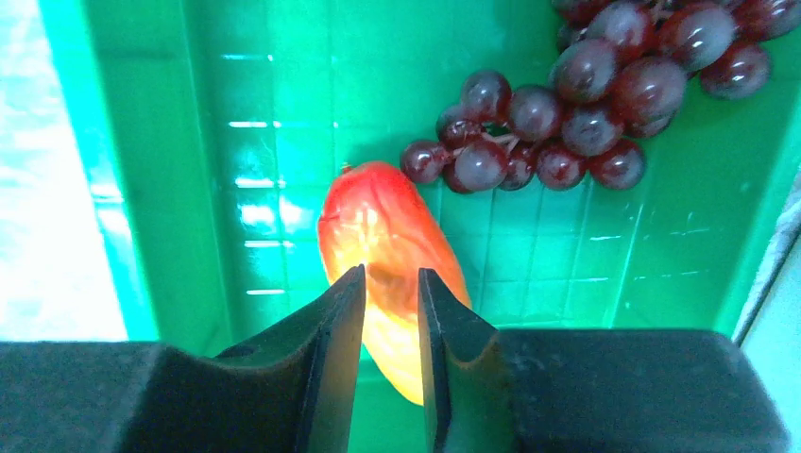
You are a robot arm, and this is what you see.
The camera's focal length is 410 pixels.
### With the origin at the red-orange oblong fruit at (x=379, y=231) and x increasing to the left in the image, is the dark round fruit at (x=616, y=167)'s x coordinate positive or negative?
Negative.

### Tallying items from right to left across the image, does the red-orange oblong fruit at (x=379, y=231) get tallied before the dark round fruit at (x=616, y=167)?
No.

